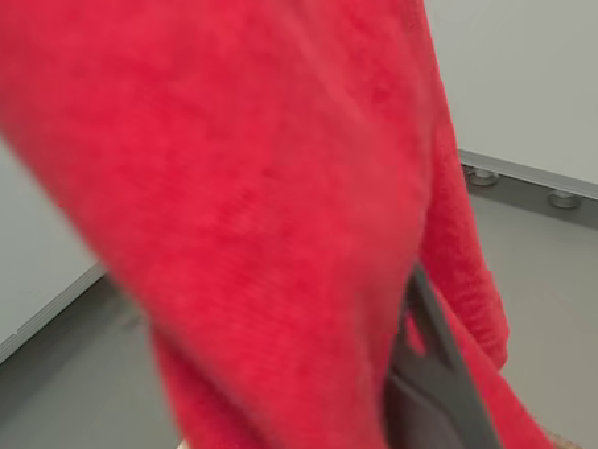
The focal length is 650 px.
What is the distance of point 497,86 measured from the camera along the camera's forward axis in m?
0.648

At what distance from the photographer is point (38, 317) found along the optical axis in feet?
2.128

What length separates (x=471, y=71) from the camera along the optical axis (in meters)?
0.654

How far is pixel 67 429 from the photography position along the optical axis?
2.133 feet

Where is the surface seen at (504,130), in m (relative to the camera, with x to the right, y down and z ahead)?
(0.221, -0.101, 0.675)

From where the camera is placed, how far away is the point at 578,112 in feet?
2.007

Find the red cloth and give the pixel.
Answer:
(196, 86)

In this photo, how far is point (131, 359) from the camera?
70.5 cm

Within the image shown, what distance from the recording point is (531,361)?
61.3cm

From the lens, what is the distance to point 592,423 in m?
0.553
